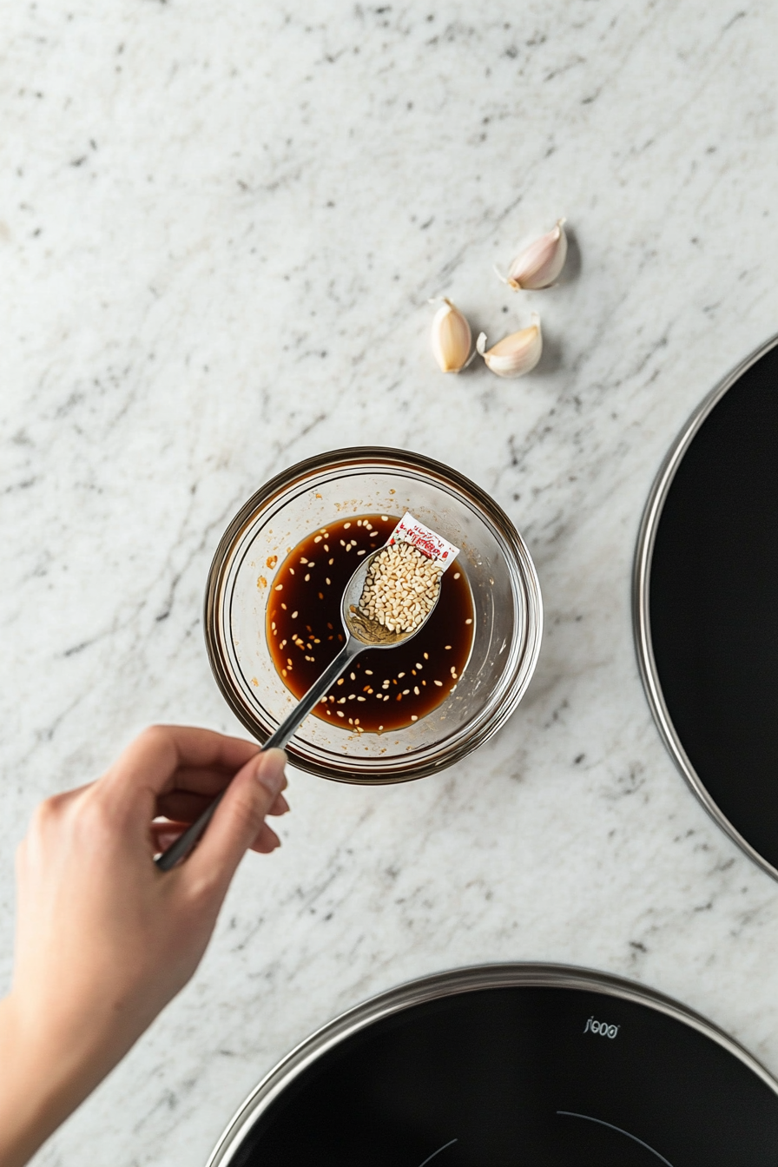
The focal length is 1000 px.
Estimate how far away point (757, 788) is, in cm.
35.1
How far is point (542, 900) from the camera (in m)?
0.359
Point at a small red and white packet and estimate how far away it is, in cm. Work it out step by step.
Position in the image: (424, 540)
Opposite edges: (397, 525), (455, 558)
Apparent span = sqrt((455 - 397)^2 + (558 - 525)^2) = 67 px
Real span: about 2.4 cm
Distance from the camera = focal length * real span / apparent span = 1000 * 2.4 / 67 = 35.8 cm
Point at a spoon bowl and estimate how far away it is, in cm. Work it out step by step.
Position in the image: (366, 624)
Opposite edges: (352, 576), (392, 648)
Apparent span = sqrt((392 - 352)^2 + (648 - 576)^2) = 82 px
Real span: about 2.9 cm
Distance from the camera = focal length * real span / apparent span = 1000 * 2.9 / 82 = 35.4 cm
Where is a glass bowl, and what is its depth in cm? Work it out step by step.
Position in the image: (478, 563)
Opposite edges: (224, 535), (527, 684)
Apparent span = sqrt((527 - 224)^2 + (684 - 535)^2) = 338 px
Real span: about 12.0 cm
Distance from the camera = focal length * real span / apparent span = 1000 * 12.0 / 338 = 35.5 cm
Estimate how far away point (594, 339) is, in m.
0.360
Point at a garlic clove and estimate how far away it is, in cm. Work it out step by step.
Position in the image: (539, 261)
Opposite edges: (513, 289), (564, 220)
Apparent span = sqrt((564 - 513)^2 + (289 - 220)^2) = 86 px
Real span: about 3.0 cm
Distance from the camera = focal length * real span / apparent span = 1000 * 3.0 / 86 = 34.9 cm
